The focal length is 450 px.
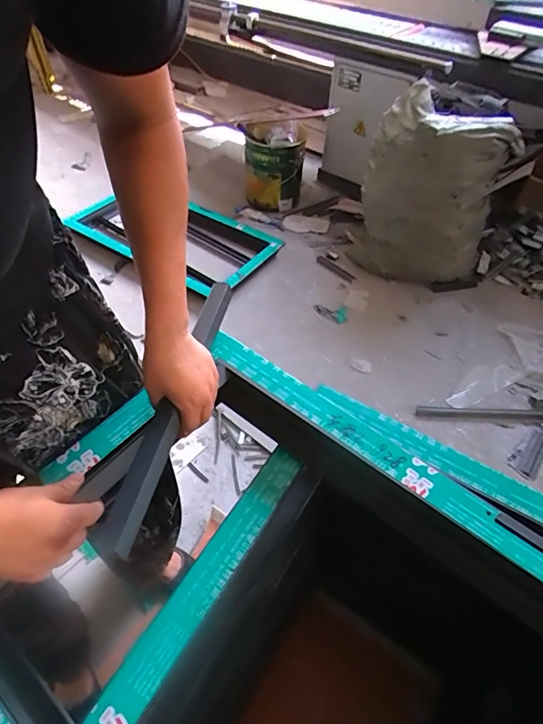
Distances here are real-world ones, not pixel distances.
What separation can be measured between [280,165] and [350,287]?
2.286ft

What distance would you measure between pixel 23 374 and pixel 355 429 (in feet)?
1.21

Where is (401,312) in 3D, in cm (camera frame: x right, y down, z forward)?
(51.4, -19.7, 177.0)

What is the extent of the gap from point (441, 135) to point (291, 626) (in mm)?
1492

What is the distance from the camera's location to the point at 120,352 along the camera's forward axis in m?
0.52

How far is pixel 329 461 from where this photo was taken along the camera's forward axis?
58.2 cm

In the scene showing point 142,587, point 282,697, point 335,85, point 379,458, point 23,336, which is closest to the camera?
point 23,336

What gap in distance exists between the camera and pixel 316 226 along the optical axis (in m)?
2.15

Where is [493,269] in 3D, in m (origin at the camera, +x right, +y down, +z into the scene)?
(1.018, -0.425, 2.049)

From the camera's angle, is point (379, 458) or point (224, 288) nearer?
point (379, 458)

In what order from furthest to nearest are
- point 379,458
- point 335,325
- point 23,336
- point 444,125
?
1. point 335,325
2. point 444,125
3. point 379,458
4. point 23,336

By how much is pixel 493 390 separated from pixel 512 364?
142 millimetres

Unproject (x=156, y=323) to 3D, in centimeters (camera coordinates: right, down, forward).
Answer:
(-12.1, -4.0, 46.9)

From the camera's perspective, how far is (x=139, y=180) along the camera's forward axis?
0.41m

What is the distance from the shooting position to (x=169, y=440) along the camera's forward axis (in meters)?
0.49

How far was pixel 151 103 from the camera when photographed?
0.37 metres

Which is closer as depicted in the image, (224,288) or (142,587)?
(224,288)

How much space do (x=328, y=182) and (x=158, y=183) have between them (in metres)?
2.10

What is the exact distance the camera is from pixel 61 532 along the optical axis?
1.408 ft

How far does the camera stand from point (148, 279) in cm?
45.3

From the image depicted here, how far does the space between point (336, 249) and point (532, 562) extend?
174.5 cm

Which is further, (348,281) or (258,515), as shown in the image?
(348,281)

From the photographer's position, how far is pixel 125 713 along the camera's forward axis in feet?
1.38
